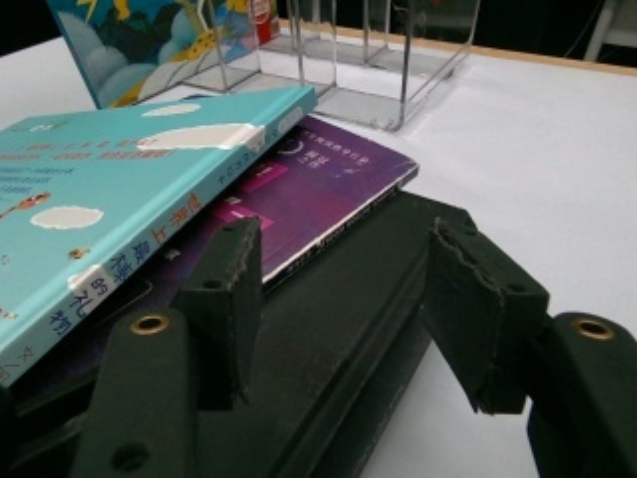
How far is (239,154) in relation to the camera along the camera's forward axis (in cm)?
16.5

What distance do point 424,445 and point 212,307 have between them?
10.8cm

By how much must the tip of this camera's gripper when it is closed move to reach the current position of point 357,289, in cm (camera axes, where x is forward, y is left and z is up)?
(3.6, -0.7, -1.1)

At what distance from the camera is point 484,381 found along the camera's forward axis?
0.078 m

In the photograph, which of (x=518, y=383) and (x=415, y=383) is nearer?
(x=518, y=383)

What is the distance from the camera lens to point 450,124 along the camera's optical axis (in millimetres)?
305

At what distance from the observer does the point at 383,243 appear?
0.164 metres

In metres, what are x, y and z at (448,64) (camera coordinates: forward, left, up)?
(0.335, -0.101, 0.135)

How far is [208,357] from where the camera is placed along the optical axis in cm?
7.3

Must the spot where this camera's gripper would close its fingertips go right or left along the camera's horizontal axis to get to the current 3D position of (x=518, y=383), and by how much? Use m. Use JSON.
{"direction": "right", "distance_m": 0.029}

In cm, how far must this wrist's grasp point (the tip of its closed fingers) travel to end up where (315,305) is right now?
3.6

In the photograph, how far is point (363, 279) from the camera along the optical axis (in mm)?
151

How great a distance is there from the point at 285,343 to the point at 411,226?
0.070 metres

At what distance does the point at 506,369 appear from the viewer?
3.00 inches

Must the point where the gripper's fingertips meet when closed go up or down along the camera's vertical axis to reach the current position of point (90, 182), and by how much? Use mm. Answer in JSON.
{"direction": "up", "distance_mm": 30}

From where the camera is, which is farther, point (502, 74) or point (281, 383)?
point (502, 74)

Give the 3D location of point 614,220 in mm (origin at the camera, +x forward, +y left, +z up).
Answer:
(224, -152, 10)

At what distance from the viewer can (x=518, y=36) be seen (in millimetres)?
1496

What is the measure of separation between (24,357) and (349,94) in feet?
0.963

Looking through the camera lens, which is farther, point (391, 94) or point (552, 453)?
point (391, 94)

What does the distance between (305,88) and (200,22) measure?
0.241 m

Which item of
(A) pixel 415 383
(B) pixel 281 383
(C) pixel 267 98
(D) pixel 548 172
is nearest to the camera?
(B) pixel 281 383

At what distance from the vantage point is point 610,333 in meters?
0.068

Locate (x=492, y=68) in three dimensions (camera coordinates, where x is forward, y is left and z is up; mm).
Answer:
(372, -149, 146)

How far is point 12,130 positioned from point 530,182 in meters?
0.347

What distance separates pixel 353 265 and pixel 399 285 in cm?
1.8

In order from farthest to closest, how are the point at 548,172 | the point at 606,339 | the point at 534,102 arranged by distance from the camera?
the point at 534,102 → the point at 548,172 → the point at 606,339
